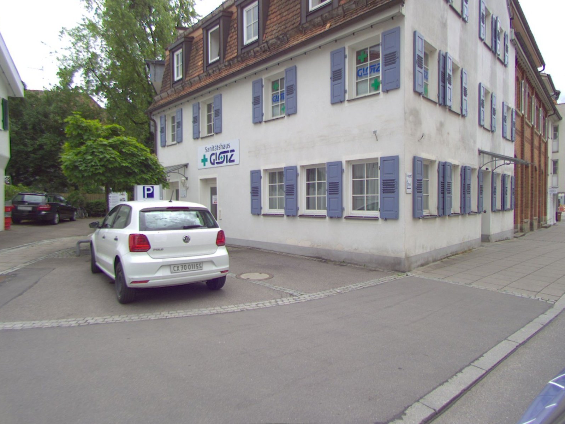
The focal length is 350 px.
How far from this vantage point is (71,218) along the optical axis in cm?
1685

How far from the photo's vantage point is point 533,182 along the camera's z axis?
65.1ft

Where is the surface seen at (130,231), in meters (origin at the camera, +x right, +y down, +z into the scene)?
(-2.15, 0.27, 4.94)

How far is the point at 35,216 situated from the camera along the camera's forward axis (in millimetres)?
15939

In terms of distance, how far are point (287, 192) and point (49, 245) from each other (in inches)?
286

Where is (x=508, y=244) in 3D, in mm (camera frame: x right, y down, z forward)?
(7263, 1015, 11368)

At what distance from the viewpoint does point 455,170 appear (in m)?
10.1

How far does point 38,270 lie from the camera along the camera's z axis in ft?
23.0

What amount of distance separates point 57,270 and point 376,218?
6892 mm

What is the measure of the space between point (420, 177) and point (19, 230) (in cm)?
1481

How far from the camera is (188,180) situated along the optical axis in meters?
13.8

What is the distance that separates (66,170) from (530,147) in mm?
21444

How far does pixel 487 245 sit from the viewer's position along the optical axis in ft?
36.9

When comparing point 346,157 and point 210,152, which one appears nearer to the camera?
point 346,157

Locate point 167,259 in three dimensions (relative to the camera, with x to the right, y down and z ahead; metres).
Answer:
(-1.62, 0.64, 4.92)

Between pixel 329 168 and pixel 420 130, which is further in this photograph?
pixel 329 168

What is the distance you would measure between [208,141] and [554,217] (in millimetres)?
29170

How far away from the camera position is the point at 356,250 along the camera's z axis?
8439mm

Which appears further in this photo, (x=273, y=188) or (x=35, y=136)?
(x=35, y=136)

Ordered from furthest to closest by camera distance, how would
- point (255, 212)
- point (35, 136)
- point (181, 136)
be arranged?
point (35, 136), point (181, 136), point (255, 212)

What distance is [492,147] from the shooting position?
12.1 metres

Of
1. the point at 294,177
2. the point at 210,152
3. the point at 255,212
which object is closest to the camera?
the point at 294,177

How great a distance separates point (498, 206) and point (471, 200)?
9.11ft
